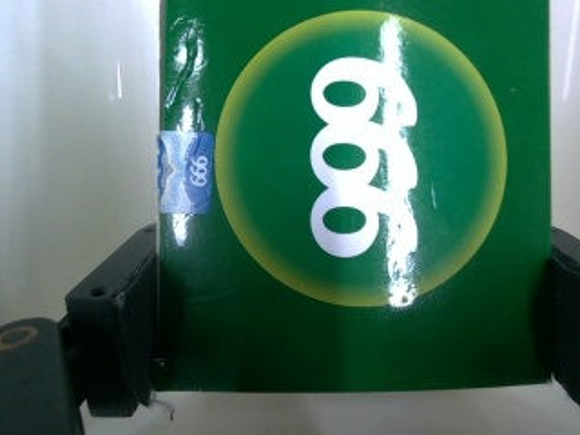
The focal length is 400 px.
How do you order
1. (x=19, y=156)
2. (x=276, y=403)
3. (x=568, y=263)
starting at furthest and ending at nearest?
(x=276, y=403) > (x=19, y=156) > (x=568, y=263)

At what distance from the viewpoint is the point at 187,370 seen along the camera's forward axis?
79 millimetres

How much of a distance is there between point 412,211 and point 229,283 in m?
0.039

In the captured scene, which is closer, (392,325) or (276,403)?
(392,325)

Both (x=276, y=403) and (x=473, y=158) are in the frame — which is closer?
(x=473, y=158)

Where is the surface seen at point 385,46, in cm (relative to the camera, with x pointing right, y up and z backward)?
(1.8, 3.3, -7.5)

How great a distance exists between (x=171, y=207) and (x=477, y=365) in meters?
0.069

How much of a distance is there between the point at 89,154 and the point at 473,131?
16.3 cm

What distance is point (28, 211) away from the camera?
182 millimetres

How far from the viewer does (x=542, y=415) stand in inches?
8.20

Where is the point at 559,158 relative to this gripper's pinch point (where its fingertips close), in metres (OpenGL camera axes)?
(0.118, 0.036, -0.075)

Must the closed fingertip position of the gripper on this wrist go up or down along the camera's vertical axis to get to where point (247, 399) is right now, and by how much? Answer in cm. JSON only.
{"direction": "down", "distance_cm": 8.6}

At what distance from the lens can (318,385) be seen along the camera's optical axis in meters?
0.078

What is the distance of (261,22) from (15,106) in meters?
0.151

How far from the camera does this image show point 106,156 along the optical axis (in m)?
0.180

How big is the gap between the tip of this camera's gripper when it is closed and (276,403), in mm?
129

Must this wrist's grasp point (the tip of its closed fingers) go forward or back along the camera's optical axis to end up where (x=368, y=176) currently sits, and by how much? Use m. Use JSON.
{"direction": "back", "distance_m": 0.036}

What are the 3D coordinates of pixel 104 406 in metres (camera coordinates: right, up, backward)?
(-0.033, -0.034, -0.073)

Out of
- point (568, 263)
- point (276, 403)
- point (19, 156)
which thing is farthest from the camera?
point (276, 403)

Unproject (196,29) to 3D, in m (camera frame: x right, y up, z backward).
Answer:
(-0.018, 0.036, -0.076)

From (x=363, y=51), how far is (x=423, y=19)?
1.3 centimetres

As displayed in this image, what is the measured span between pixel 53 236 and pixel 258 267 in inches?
5.79

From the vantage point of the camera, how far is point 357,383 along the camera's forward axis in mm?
78

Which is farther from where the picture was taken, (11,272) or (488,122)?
(11,272)

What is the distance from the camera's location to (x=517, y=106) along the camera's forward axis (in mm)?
74

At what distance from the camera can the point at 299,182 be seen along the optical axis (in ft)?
0.251

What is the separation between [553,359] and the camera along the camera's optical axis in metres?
0.077
